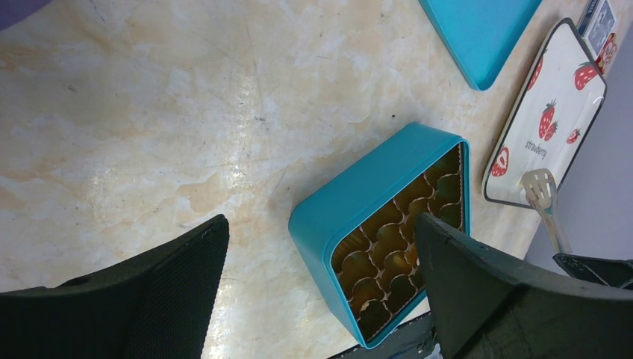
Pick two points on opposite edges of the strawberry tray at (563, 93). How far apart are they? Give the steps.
True size ~ 27.3 cm
Edges: (509, 204), (586, 46)
Apparent size = sqrt((586 - 509)**2 + (204 - 46)**2) = 176 px
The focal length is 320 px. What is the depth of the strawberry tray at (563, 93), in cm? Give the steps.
Depth = focal length * true size / apparent size = 320 * 27.3 / 176 = 49.6 cm
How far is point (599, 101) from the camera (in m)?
0.630
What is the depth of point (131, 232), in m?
0.213
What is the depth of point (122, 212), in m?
0.205
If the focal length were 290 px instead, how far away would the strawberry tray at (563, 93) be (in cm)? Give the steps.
Depth = focal length * true size / apparent size = 290 * 27.3 / 176 = 45.0 cm
